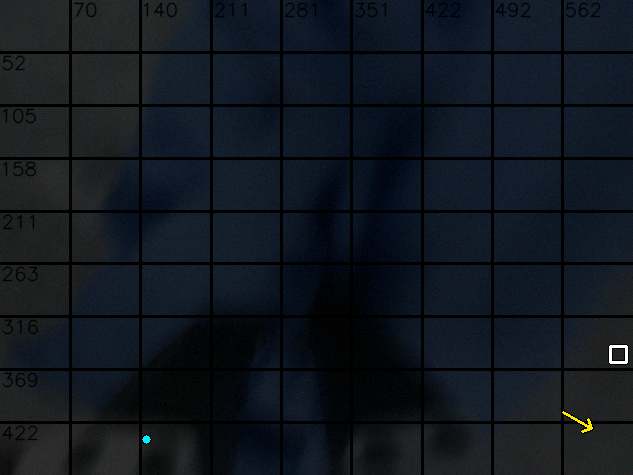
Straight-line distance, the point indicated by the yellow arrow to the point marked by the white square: five centimetres.
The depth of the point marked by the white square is sixteen centimetres.
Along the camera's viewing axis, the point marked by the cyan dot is eight centimetres out.
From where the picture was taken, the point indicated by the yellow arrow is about nineteen centimetres away.
